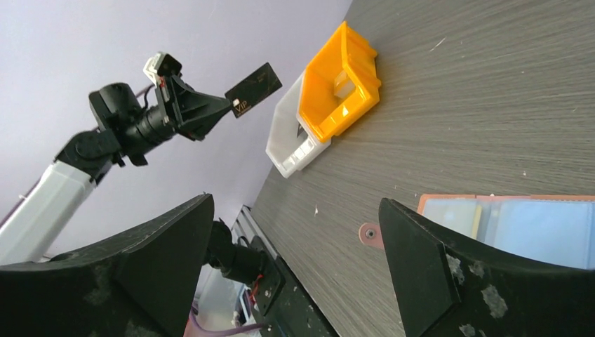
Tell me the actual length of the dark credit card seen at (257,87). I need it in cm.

7.8 centimeters

